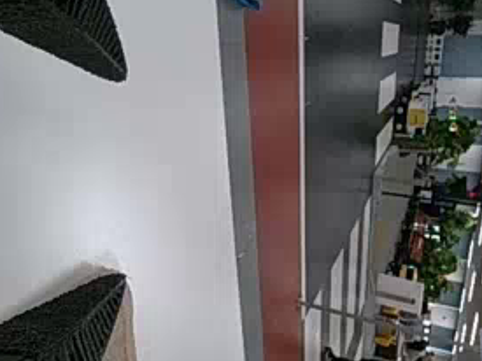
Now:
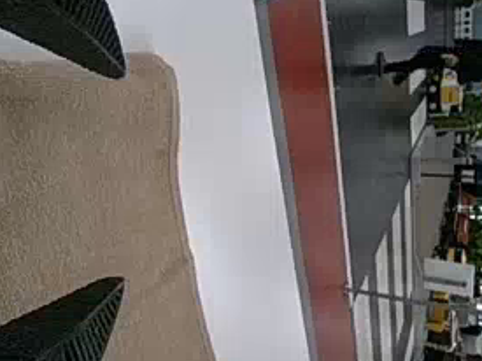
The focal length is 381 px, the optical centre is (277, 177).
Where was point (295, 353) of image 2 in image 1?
out of view
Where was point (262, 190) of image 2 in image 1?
[211, 232]
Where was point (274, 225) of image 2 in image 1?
[221, 266]
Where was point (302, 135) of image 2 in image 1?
[268, 148]
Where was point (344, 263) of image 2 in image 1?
[299, 276]
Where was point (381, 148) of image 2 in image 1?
[345, 164]
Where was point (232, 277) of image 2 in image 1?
[170, 325]
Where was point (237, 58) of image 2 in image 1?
[196, 101]
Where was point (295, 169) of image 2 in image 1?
[258, 181]
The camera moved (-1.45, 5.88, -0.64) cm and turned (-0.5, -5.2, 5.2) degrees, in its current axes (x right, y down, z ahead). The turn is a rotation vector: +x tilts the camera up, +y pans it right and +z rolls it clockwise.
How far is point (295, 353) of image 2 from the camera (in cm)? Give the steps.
In image 1: out of view, so can't triangulate
Depth by eye ≈ 65.1 cm
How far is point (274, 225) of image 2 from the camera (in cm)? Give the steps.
In image 1: (221, 266)
Lens distortion: small
Without the rotation = (221, 266) rotated by (0.5, 5.2, -5.2) degrees = (264, 265)
Shift in y = 265 - 225 = 40 px
Pixels from centre = 265 - 177 = 88 px
Depth = (focal length · move down - pixels from centre · move ahead) / shift = (381 · 5.88 - 88 · (-0.64)) / 40 = (2240.28 - (-56.32)) / 40 = 2296.6 / 40 = 57.4 cm
